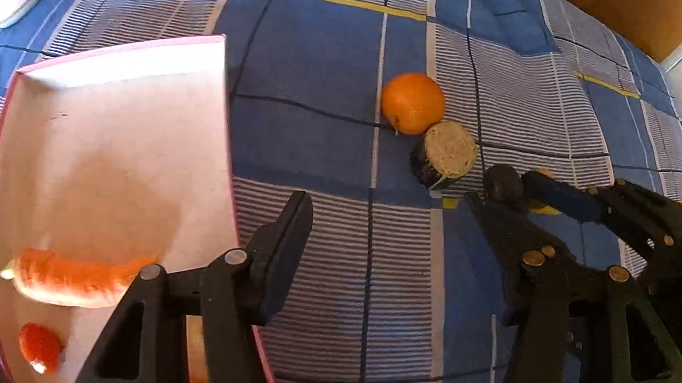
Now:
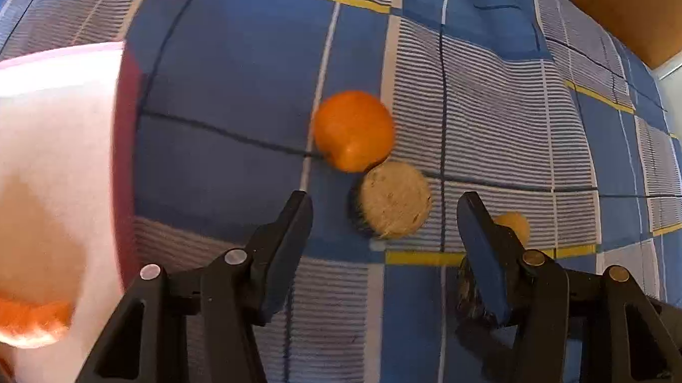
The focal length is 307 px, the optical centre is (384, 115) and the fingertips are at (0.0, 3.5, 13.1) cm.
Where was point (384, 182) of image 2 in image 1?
[441, 136]
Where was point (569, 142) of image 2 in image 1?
[582, 119]
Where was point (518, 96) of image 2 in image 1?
[534, 83]
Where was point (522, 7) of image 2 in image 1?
[532, 12]
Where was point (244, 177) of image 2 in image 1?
[327, 142]
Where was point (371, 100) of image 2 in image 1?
[424, 78]
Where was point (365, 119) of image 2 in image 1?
[422, 90]
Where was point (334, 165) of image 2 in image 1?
[400, 127]
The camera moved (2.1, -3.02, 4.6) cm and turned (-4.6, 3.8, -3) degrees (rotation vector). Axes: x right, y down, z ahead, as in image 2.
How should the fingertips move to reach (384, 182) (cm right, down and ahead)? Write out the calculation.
Same point in image 1: (441, 136)
Lens distortion: small
Without the rotation = (441, 136) rotated by (4.6, -3.8, 3) degrees = (420, 114)
Parallax in y = 114 - 182 = -68 px
Pixels from centre = 114 - 115 = -1 px
Depth = (focal length · move down - pixels from centre · move ahead) / parallax = (307 · (-3.02) - (-1) · 4.6) / (-68) = (-927.14 - (-4.6)) / (-68) = -922.54 / (-68) = 13.6 cm
Right of the camera = (x - centre x) · depth / focal length = (384 - 384) · 13.6 / 307 = 0.0 cm
Down from the camera = (y - centre y) · depth / focal length = (182 - 115) · 13.6 / 307 = 3.0 cm
Offset = (right, down, depth) - fingertips = (0.0, 3.0, 13.6) - (0.0, 3.5, 13.1) = (0.0, -0.5, 0.5) cm
If I closed now, would that point be between the fingertips? maybe
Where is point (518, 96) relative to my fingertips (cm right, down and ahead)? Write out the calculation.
Same point in image 1: (534, 83)
Lens distortion: significant, but it mostly cancels in the depth
Without the rotation = (534, 83) rotated by (4.6, -3.8, 3) degrees = (513, 66)
Parallax in y = 66 - 96 = -30 px
Pixels from centre = 66 - 115 = -49 px
Depth = (focal length · move down - pixels from centre · move ahead) / parallax = (307 · (-3.02) - (-49) · 4.6) / (-30) = (-927.14 - (-225.4)) / (-30) = -701.74 / (-30) = 23.4 cm
Right of the camera ≈ 10.9 cm
Down from the camera ≈ -1.5 cm
Offset = (right, down, depth) - fingertips = (10.9, -1.5, 23.4) - (0.0, 3.5, 13.1) = (10.9, -5.0, 10.3) cm
If I closed now, would that point be between the fingertips? no
